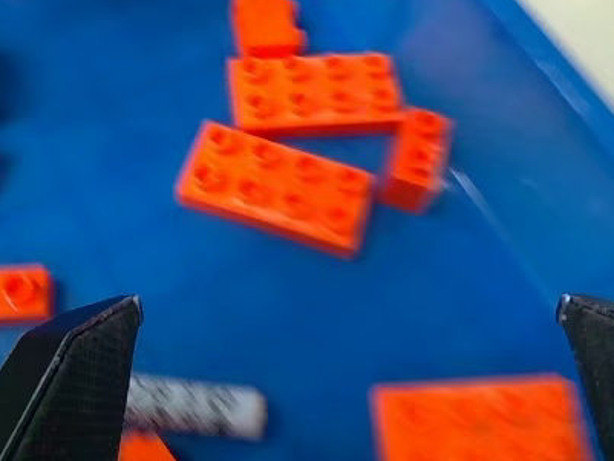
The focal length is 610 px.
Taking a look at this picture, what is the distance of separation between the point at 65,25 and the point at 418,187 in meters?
0.147

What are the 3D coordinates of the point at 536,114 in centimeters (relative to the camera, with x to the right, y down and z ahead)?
(7.1, -3.6, 19.5)

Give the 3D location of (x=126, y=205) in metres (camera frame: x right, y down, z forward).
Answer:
(-0.060, -0.008, 0.199)

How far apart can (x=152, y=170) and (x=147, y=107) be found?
27 millimetres

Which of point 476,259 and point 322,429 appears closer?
point 322,429

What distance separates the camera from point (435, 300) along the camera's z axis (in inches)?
8.02

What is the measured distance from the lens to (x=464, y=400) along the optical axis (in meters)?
0.176

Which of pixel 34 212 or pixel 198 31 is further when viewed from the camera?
pixel 198 31

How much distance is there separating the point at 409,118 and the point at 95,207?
0.373 feet

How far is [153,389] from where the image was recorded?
166mm

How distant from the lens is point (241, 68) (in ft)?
0.727

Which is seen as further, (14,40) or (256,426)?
(14,40)

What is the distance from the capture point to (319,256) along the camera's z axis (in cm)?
20.4

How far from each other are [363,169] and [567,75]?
70 millimetres

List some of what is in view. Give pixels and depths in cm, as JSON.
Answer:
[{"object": "battery", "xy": [190, 406], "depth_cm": 16.5}]

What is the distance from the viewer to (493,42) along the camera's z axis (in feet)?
0.652

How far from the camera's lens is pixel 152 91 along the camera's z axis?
222 millimetres

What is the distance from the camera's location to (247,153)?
8.15 inches
